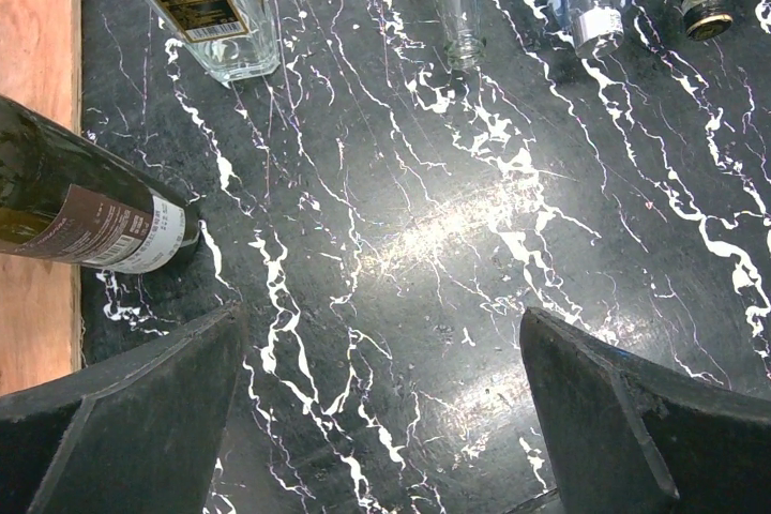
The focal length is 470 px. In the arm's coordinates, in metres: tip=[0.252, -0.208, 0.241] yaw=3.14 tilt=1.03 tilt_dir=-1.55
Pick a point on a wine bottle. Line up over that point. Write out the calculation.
Wine bottle: at (48, 200)
Spot straight below the gripper: (393, 325)
Error right in the picture ≈ -0.163 m
Error up in the picture ≈ 0.057 m
Picture right, in the arm's axes = (cos(yaw), sin(yaw)) = (cos(3.14), sin(3.14)) = (-1.000, 0.002)
Picture up, in the arm's axes = (-sin(yaw), cos(yaw)) = (-0.002, -1.000)
Move = error right * picture right + error up * picture up = -0.163 * (-1.000, 0.002) + 0.057 * (-0.002, -1.000) = (0.163, -0.057) m
Target = tip + move = (0.252, -0.208) + (0.163, -0.057) = (0.415, -0.265) m
Distance to move = sqrt(0.163^2 + (-0.057)^2) = 0.173 m
Already lined up (within 0.02 m)? 0.173 >= 0.02, so no
